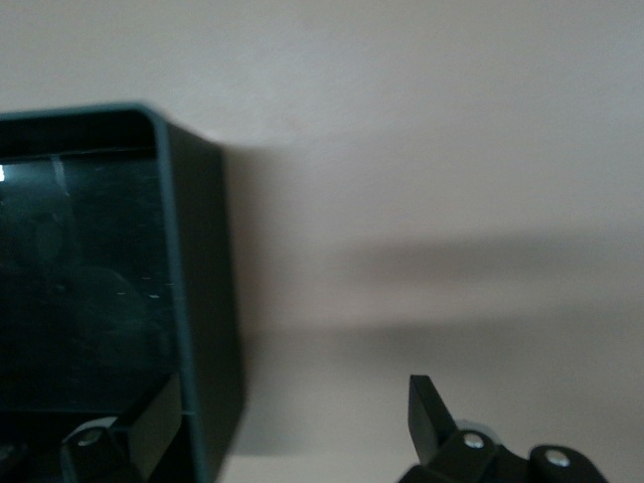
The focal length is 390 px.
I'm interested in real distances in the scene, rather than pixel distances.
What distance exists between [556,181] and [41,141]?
1.119 feet

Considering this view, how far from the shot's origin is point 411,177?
276 millimetres

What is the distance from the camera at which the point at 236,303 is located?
0.985ft

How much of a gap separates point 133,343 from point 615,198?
0.365 metres

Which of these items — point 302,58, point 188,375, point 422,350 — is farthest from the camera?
point 422,350

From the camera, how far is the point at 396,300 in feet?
0.952

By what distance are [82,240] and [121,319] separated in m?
0.067

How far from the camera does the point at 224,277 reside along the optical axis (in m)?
0.274

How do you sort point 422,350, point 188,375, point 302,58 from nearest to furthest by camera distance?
point 188,375, point 302,58, point 422,350

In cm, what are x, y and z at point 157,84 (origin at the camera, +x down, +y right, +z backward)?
(-11.7, -12.2, -28.3)

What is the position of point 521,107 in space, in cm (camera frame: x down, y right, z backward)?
(-9.2, 13.4, -26.2)

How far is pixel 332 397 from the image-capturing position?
306 millimetres

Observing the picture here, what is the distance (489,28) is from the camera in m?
0.257

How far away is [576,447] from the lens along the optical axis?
11.46 inches

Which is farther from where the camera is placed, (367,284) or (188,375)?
(367,284)

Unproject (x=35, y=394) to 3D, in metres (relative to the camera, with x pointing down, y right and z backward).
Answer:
(0.124, -0.235, -0.314)

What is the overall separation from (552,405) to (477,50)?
26.2cm

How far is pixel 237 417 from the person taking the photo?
11.26 inches

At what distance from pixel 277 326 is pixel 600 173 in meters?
0.254

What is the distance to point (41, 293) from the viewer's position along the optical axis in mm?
303

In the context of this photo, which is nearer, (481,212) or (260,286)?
(481,212)

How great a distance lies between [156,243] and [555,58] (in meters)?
0.306

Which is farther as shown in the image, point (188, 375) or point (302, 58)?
point (302, 58)
